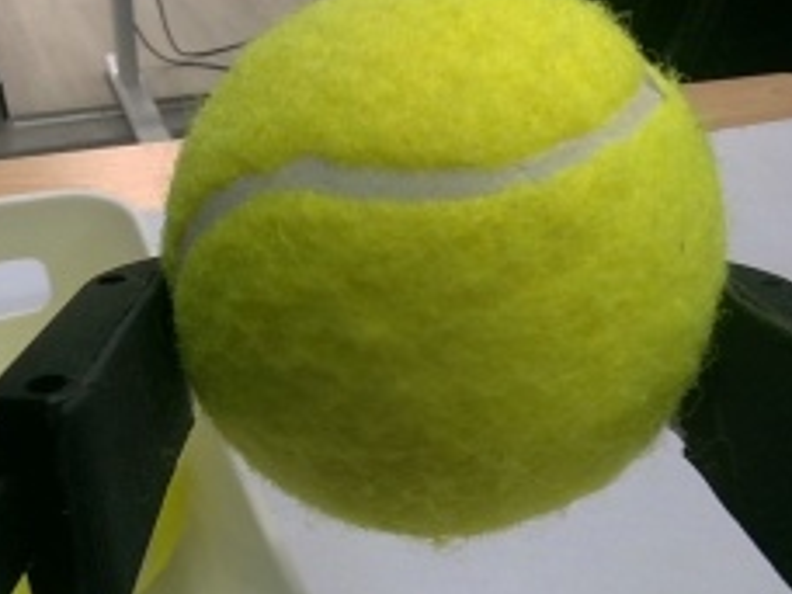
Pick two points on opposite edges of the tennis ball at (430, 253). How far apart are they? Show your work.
Actual size ~ 5.3 cm
Endpoints: (175, 305), (720, 196)
Apparent size = sqrt((720 - 175)**2 + (305 - 196)**2) = 556 px
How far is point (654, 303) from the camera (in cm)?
6.5
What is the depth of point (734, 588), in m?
0.276
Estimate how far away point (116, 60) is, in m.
1.736
